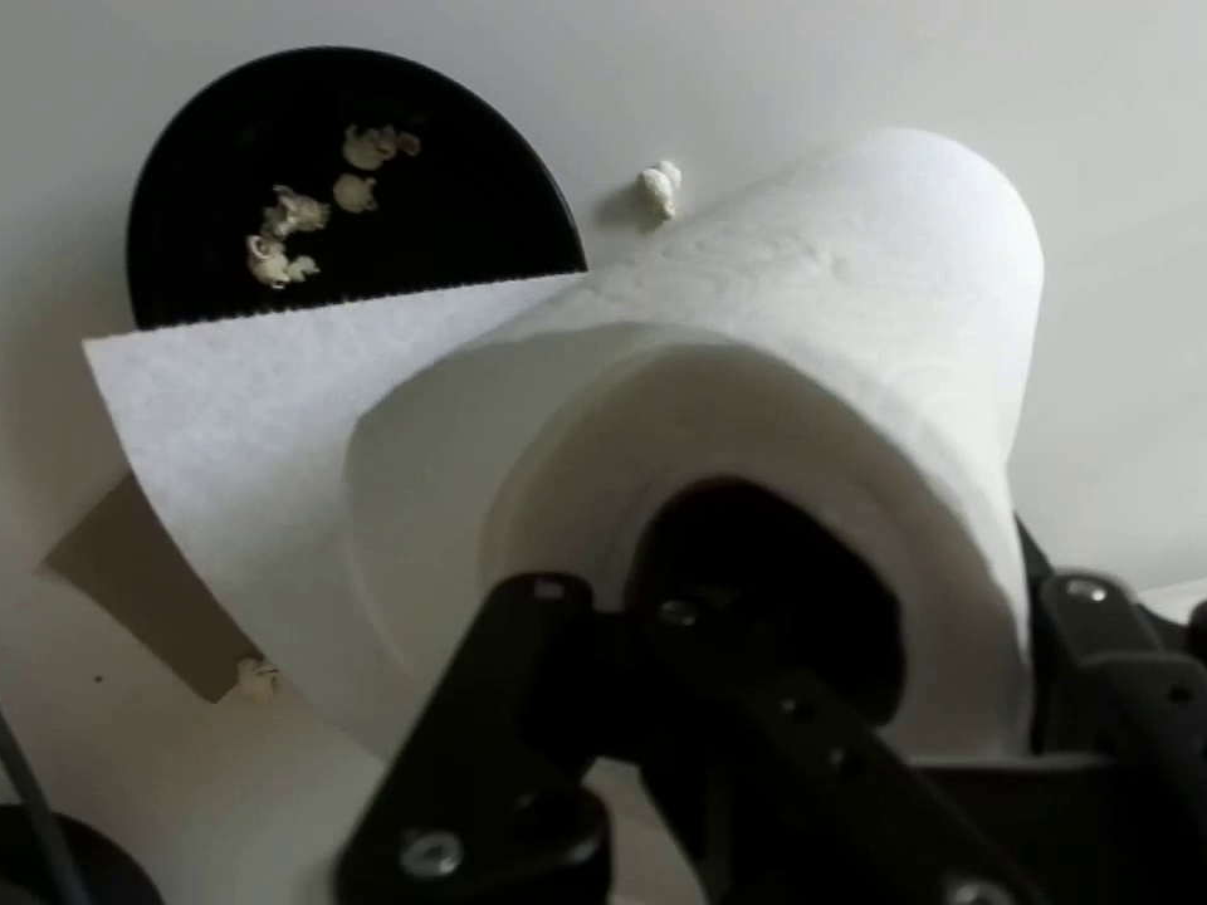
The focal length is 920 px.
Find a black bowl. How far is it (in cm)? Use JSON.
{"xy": [469, 224], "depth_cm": 40.0}
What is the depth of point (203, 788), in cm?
48.2
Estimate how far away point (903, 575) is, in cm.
14.2
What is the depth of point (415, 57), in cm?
38.7
